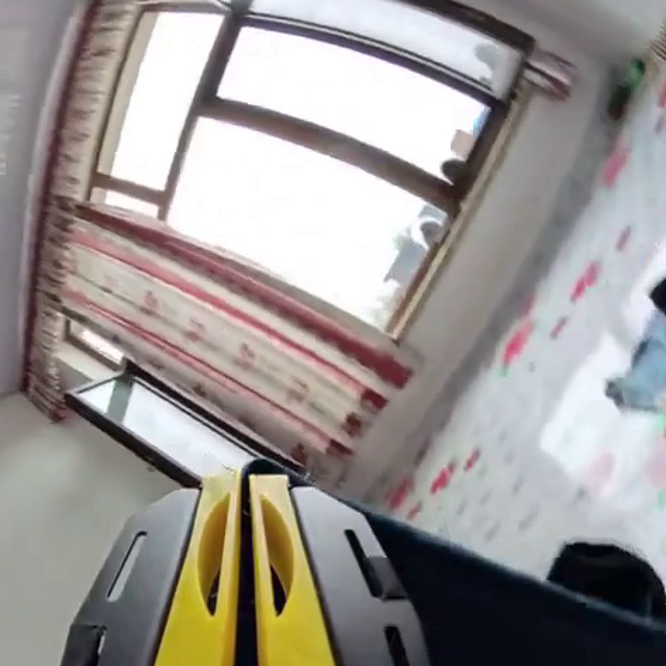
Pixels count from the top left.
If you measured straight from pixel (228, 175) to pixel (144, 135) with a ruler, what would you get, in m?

0.69

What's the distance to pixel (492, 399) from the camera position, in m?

1.42

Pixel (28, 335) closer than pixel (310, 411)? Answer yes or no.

no

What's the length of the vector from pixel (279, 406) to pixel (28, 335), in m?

2.06

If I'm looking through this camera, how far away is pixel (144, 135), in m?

2.31

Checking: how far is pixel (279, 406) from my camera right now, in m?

2.18

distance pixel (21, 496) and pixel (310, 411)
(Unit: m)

1.94

